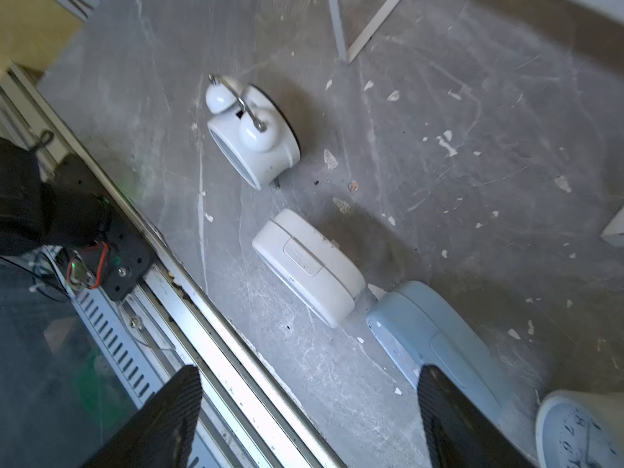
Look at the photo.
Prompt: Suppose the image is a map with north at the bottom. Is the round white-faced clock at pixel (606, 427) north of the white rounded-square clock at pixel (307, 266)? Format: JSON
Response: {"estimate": "yes"}

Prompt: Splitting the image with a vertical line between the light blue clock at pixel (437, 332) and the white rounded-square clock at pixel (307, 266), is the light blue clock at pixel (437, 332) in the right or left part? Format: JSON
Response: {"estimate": "right"}

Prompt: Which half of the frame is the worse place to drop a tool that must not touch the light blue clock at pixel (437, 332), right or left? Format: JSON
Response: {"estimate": "right"}

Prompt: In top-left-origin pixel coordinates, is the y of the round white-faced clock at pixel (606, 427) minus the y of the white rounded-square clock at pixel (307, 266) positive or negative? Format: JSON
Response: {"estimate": "positive"}

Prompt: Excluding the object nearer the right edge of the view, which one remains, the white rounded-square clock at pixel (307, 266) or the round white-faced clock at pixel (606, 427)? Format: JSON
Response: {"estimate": "the white rounded-square clock"}

